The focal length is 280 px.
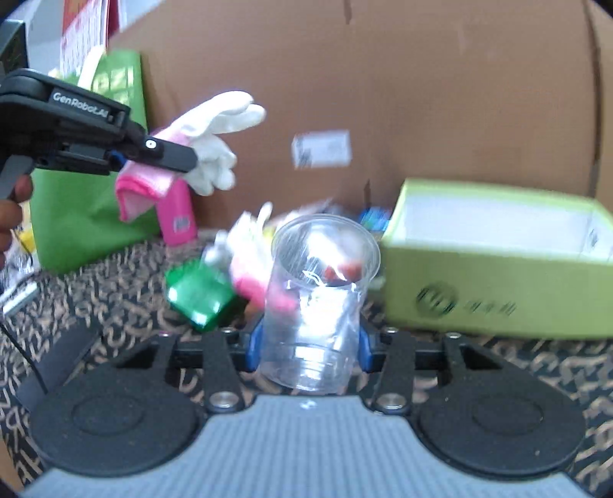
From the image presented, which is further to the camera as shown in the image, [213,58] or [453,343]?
[213,58]

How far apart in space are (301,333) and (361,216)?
30.0cm

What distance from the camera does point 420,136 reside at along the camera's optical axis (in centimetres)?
30.5

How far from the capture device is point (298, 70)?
31.8 cm

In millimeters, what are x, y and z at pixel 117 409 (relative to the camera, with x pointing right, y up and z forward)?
(-40, -34, 41)

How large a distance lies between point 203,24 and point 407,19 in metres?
0.309

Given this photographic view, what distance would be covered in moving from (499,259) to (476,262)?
20 millimetres

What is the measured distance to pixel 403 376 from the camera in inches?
2.49

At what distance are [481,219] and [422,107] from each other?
0.155 metres

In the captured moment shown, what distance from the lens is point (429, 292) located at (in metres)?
0.217

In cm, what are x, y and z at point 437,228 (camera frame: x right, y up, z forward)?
(16.5, 2.2, 32.8)

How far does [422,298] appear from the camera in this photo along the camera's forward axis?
0.733 ft

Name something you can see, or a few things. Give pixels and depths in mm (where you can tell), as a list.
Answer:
- mat [96, 303]: 315 mm
- clear plastic cup [318, 299]
- green bag [88, 207]: 400 mm
- small green box [199, 295]: 274 mm

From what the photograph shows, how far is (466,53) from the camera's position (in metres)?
0.229

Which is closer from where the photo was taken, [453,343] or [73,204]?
[453,343]

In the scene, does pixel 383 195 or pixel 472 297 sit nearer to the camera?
pixel 472 297

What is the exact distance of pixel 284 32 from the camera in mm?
295

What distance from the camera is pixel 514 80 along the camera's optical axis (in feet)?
0.717
